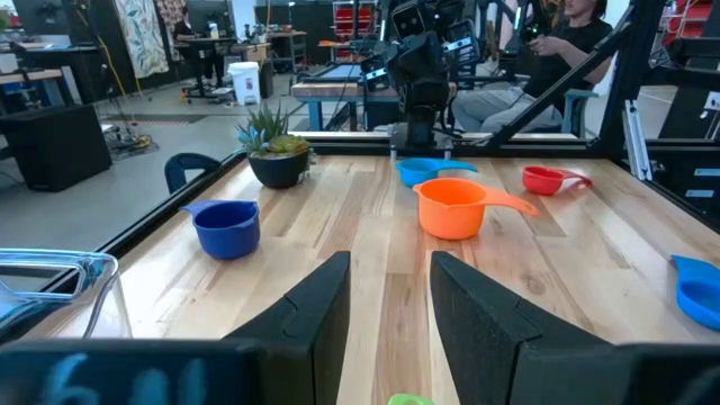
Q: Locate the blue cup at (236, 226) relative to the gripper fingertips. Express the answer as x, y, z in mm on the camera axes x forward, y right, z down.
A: 297, -150, 4
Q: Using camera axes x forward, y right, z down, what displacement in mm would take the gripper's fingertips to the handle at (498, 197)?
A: 326, 153, -29
